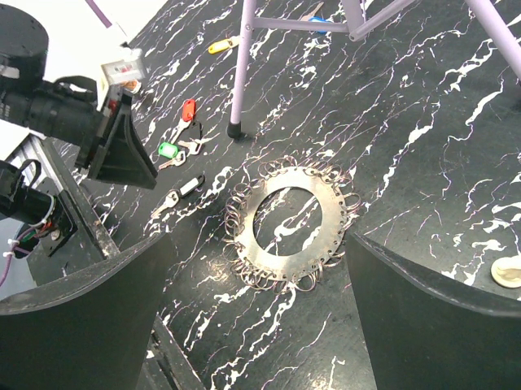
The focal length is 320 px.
Prompt: Which half of the picture would contain the silver key seen at (172, 198), right or left, after a flip that keeps the left and right edges where they are?
Response: left

Prompt: Scrolling through this picture from its upper end, which of the red-tagged key seen at (189, 107) or the silver key seen at (172, 198) do you come across first?
Response: the red-tagged key

Prompt: Moving the green-tagged key seen at (168, 150) away from the photo's centre by pulling: which side is the puller on, left or right?
Response: left

Prompt: Would the green-tagged key seen at (168, 150) get closer to the centre if the camera's view shifted right?
Response: no

